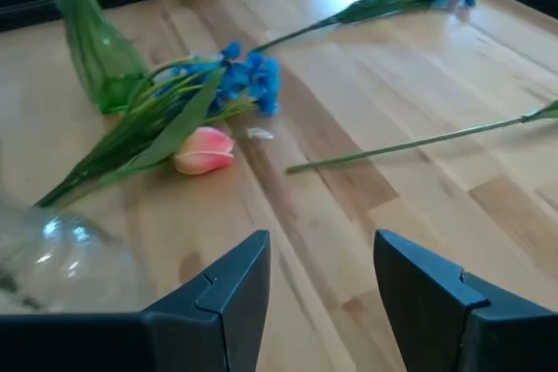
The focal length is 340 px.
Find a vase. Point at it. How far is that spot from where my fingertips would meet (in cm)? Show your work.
Where the fingertips would meet: at (328, 244), depth ≈ 10.9 cm
Vase: at (111, 70), depth ≈ 29.8 cm
Forward = object depth − fingertip depth = 29.8 − 10.9 = 18.9 cm
Right of the fingertips ≈ -17.7 cm
Down from the fingertips ≈ -12.3 cm
Total distance = √(forward² + right² + down²) = √(18.9² + (-17.7)² + (-12.3)²) = 28.7 cm
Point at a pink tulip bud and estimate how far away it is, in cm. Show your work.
Position in the image: (203, 155)
Opposite edges: (177, 150), (230, 150)
Apparent span = 230 − 177 = 53 px
Actual span ≈ 4.0 cm
Depth = focal length × actual span ÷ apparent span = 340 × 4.0 ÷ 53 = 25.7 cm
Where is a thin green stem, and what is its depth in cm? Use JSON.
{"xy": [490, 127], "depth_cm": 28.4}
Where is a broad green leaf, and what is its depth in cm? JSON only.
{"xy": [189, 119], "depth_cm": 23.1}
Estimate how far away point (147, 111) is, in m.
0.26
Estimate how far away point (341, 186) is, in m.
0.25
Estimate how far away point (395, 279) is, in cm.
8.9
